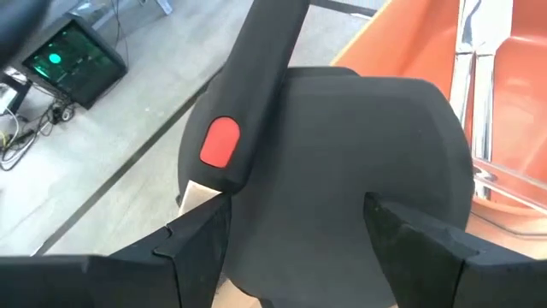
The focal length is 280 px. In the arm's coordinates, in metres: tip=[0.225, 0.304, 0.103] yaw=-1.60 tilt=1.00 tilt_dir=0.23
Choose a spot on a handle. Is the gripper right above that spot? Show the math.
Handle: pixel (242, 92)
Where the gripper would land: (312, 220)
Error right in the picture ≈ -0.011 m
Error up in the picture ≈ 0.035 m
Picture right, in the arm's axes = (cos(yaw), sin(yaw)) = (cos(-1.60), sin(-1.60)) = (-0.029, -1.000)
Picture up, in the arm's axes = (-sin(yaw), cos(yaw)) = (1.000, -0.029)
Move = error right × picture right + error up × picture up = -0.011 × (-0.029, -1.000) + 0.035 × (1.000, -0.029) = (0.035, 0.010) m
Goal = tip + move = (0.225, 0.304) + (0.035, 0.010) = (0.260, 0.314) m
Distance to move = √(0.035² + 0.010²) = 0.036 m
Lined up (within 0.02 m)? 0.036 ≥ 0.02, so no
